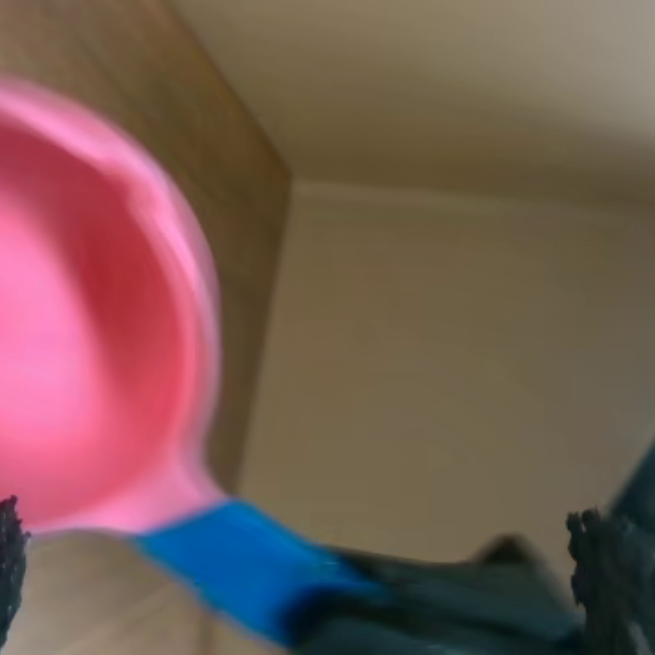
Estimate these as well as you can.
The lateral and vertical move bringing the gripper in line with the blue handle at (257, 570) is 0.9 cm left and 1.2 cm down.
Along the camera's viewing axis, the blue handle at (257, 570) is 10.4 cm out.
